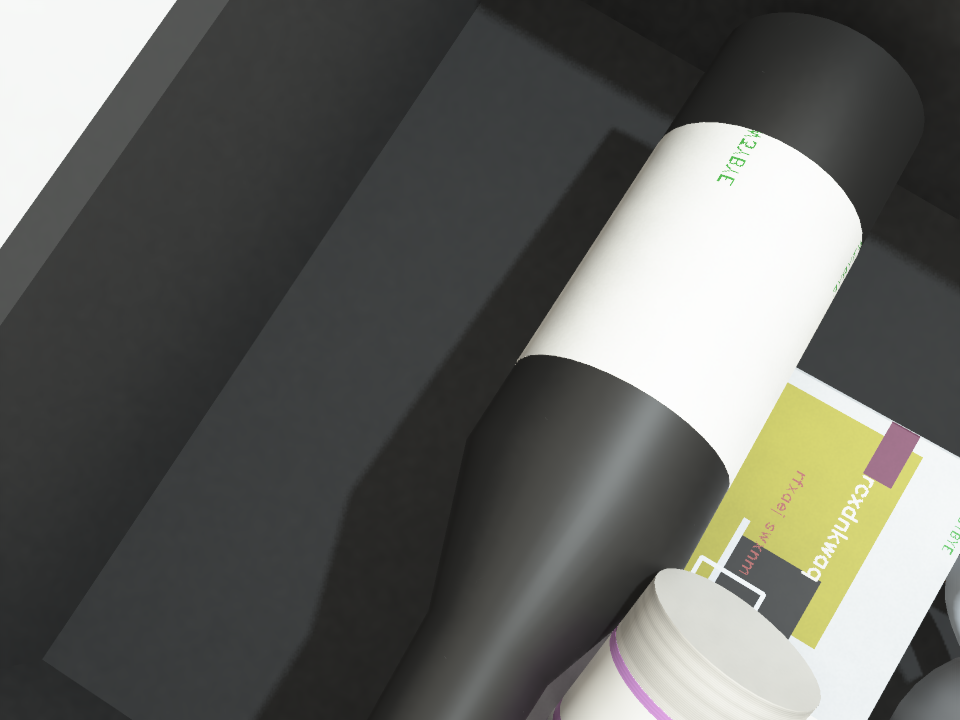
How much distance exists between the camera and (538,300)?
15.95 inches

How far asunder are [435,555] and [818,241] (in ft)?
0.541

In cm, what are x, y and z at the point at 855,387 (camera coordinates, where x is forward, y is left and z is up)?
(40.0, -12.4, -0.9)

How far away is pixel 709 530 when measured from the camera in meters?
0.329

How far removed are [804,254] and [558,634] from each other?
10.8 cm

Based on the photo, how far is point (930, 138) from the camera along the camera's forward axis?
1.222ft

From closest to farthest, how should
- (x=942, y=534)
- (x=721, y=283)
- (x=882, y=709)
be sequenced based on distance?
1. (x=721, y=283)
2. (x=942, y=534)
3. (x=882, y=709)

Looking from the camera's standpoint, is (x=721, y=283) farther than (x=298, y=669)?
No

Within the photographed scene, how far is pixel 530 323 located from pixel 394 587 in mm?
97

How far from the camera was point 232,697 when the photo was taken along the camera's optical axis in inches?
15.13

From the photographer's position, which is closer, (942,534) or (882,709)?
(942,534)

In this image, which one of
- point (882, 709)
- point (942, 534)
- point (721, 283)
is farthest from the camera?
point (882, 709)

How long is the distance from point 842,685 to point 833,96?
15.1 centimetres

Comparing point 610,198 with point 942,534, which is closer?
point 942,534

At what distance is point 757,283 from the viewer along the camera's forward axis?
0.284m

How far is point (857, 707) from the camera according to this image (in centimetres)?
31.3

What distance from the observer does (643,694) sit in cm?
25.2

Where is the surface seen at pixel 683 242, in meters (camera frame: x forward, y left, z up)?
(0.286, -0.048, 0.028)

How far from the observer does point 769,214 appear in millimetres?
289

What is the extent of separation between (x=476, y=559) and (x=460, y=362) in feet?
0.461

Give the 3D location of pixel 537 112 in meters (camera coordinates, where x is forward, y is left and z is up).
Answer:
(0.416, -0.020, 0.085)

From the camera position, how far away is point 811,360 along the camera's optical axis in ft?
1.318

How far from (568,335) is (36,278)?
117 millimetres
